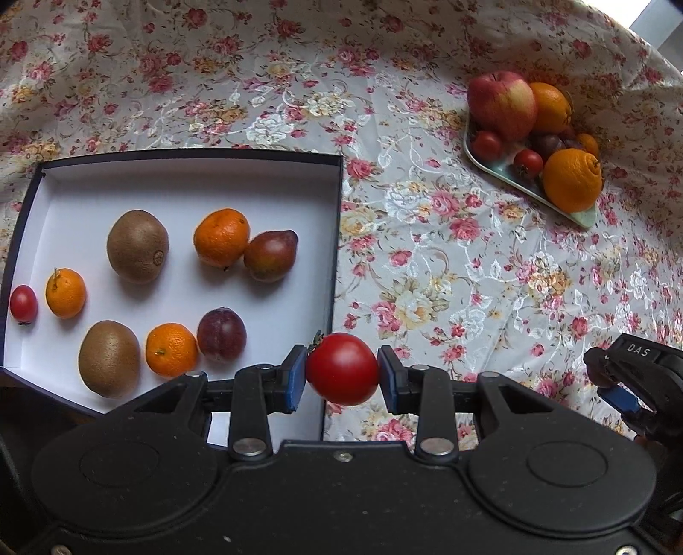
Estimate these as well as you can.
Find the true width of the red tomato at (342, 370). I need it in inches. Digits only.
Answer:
1.3
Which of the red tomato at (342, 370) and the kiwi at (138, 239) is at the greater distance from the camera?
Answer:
kiwi
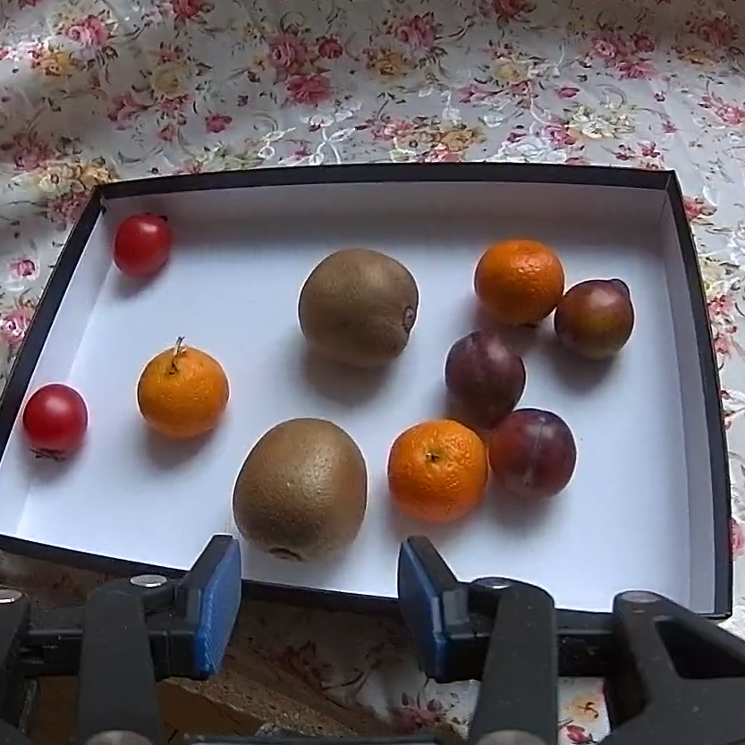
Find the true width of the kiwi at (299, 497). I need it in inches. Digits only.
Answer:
2.0
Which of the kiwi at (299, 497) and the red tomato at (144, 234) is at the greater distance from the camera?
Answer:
red tomato
